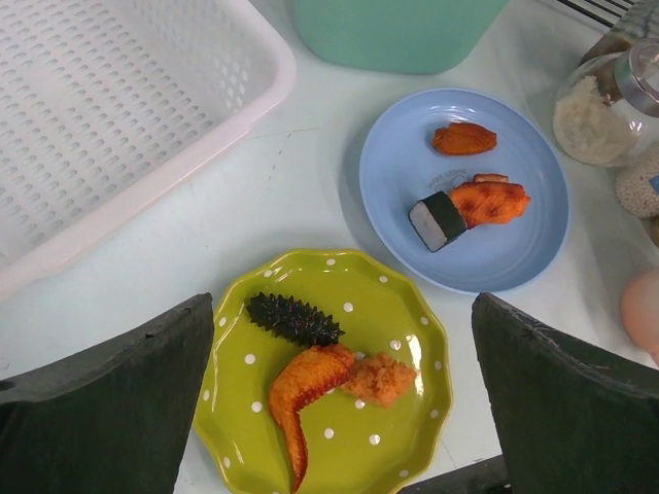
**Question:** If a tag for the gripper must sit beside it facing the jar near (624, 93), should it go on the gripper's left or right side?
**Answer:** right

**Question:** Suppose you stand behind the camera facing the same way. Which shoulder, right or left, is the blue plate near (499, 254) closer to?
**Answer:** right

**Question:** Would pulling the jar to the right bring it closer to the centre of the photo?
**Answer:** no

